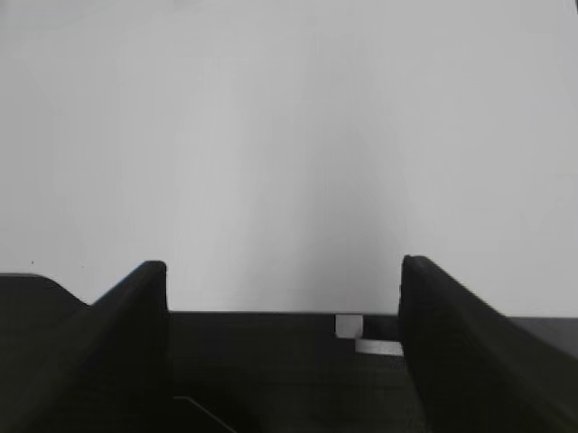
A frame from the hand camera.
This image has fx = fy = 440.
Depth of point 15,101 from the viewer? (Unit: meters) Somewhere near 0.344 metres.
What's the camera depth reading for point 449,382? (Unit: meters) 0.091 metres from the camera.
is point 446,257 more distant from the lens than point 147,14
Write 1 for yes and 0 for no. 0
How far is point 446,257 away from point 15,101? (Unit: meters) About 0.345 metres apart.
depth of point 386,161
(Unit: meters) It's roughly 0.337 metres from the lens.
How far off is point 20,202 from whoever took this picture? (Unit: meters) The camera is 0.322 metres from point 20,202.
